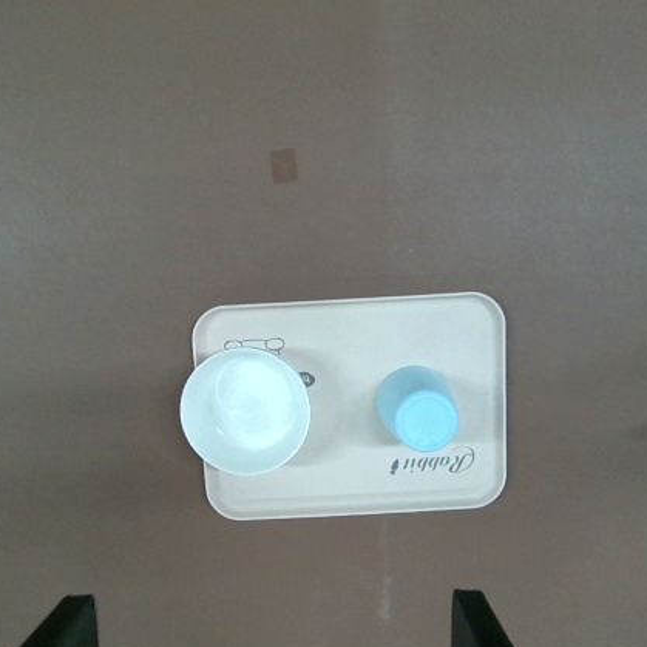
how far do I still have to push forward to be even with the light blue cup at column 414, row 402
Answer in inches.
Answer:
13.9 inches
From the gripper's perspective, how far above or below its aim is the light blue cup at column 414, row 402? Answer in inches.
Answer:
0.4 inches up
Is the light blue cup at column 414, row 402 positioned to the left or right of the gripper in this frame?
Answer:
Right
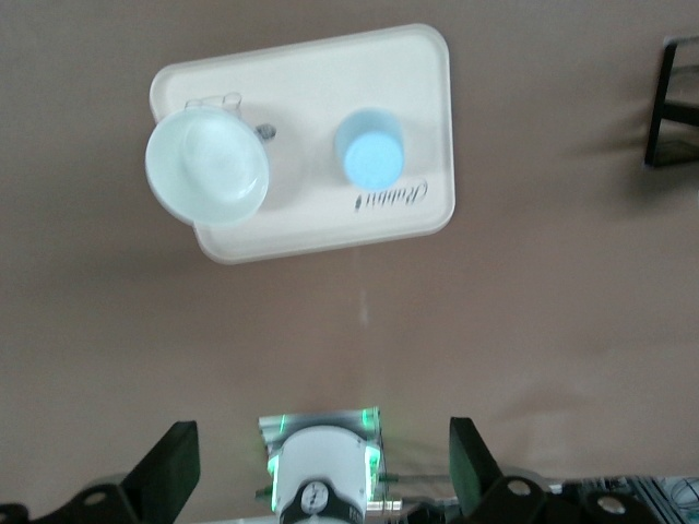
how far do I still have to push forward to be even with the light blue cup at column 369, row 135
Answer in inches.
Answer:
9.2 inches
From the gripper's perspective, how far above or below its aim is the light blue cup at column 369, row 135? Answer in inches.
Answer:
6.3 inches up
Is the light blue cup at column 369, row 135 positioned to the left or right of the gripper in this frame?
Answer:
Right
